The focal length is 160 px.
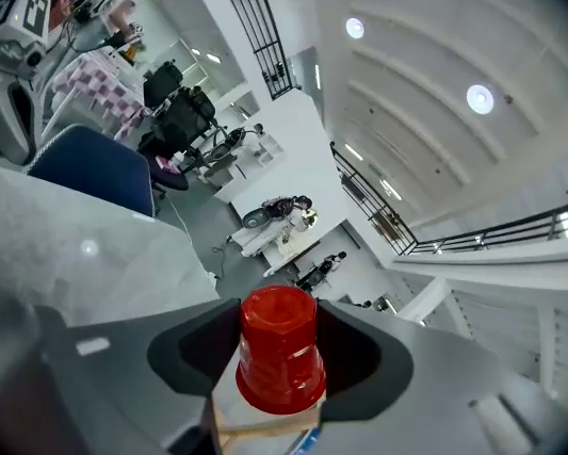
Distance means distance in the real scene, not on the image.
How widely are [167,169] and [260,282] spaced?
7.385ft

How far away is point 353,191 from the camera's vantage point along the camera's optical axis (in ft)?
16.216

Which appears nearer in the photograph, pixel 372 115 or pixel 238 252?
pixel 238 252

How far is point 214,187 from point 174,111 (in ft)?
9.242

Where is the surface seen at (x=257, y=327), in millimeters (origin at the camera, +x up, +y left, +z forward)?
(-55, 14, 80)

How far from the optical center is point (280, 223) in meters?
2.505

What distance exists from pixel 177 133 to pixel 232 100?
131.90 inches

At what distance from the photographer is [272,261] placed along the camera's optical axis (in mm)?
3422

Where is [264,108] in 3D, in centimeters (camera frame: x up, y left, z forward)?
(355.6, 55.6, 410.4)

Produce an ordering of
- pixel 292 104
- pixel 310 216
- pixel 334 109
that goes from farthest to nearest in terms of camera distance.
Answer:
pixel 334 109 → pixel 292 104 → pixel 310 216

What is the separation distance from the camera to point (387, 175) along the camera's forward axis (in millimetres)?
6836

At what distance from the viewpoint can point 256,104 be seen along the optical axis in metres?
4.127

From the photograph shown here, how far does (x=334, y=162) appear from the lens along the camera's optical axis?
343.7 cm

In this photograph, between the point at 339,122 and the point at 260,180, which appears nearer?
the point at 260,180

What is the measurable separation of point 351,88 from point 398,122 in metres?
2.336

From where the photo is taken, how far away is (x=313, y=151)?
3581mm

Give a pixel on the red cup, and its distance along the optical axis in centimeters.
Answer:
(279, 345), 8.1 centimeters

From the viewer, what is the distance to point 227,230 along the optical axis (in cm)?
293.4

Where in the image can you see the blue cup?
(301,450)
